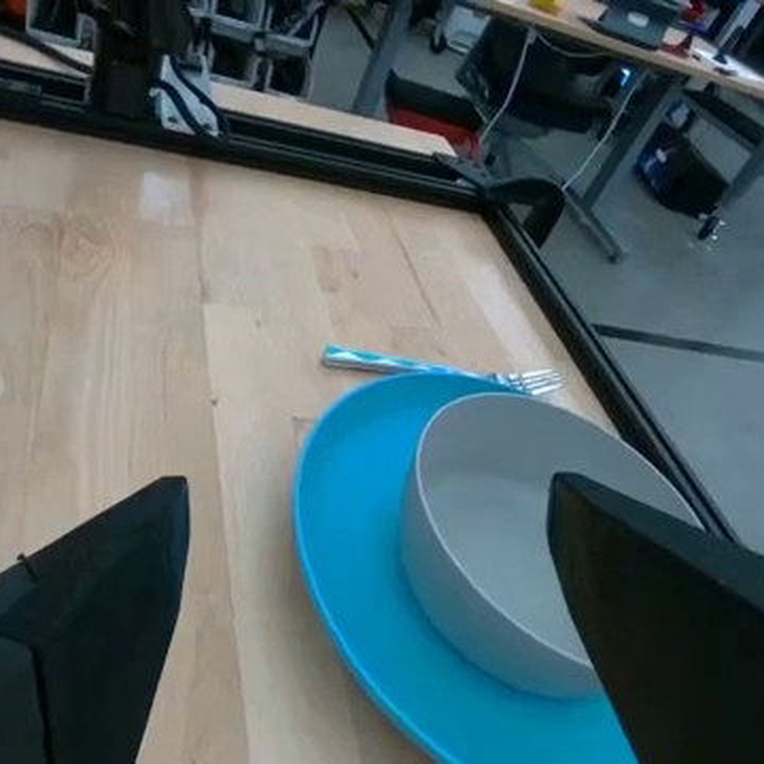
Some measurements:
If we only count the gripper's forward direction, how far is the fork from the fingertips?
(A) 33.8 cm
(B) 9.3 cm
(C) 64.3 cm
(D) 17.7 cm
A
alignment move for the plate at (463, 714)?
(A) left: 5.9 cm; down: 17.6 cm
(B) right: 5.9 cm; down: 17.6 cm
(C) right: 5.9 cm; up: 17.6 cm
(D) left: 5.9 cm; up: 17.6 cm
B
How far is the plate at (463, 714) from me, looking through this camera?
(A) 29.0 cm
(B) 15.2 cm
(C) 55.4 cm
(D) 7.9 cm
A
Can you confirm the jaws are lined up with the fork to within 3.7 cm?
(A) No
(B) Yes
A
